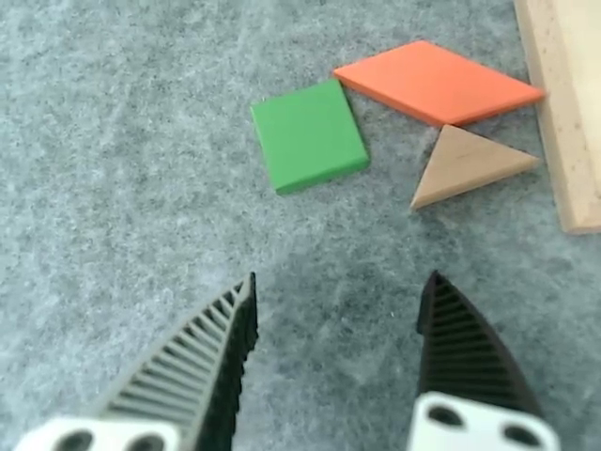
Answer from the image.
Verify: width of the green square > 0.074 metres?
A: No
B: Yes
A
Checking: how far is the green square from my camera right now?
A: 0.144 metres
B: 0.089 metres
A
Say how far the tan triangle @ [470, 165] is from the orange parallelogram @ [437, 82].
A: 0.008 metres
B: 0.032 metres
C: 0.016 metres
B
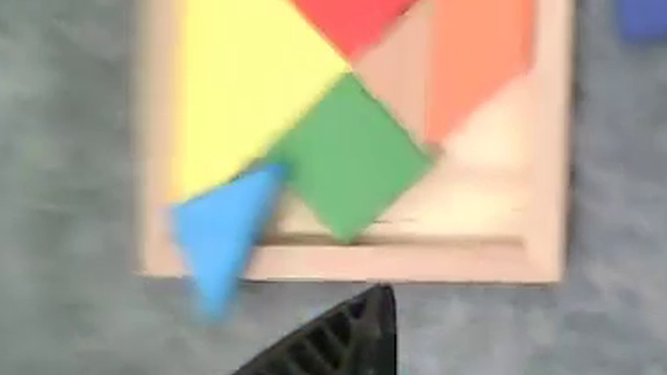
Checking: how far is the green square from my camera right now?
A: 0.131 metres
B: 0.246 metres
B
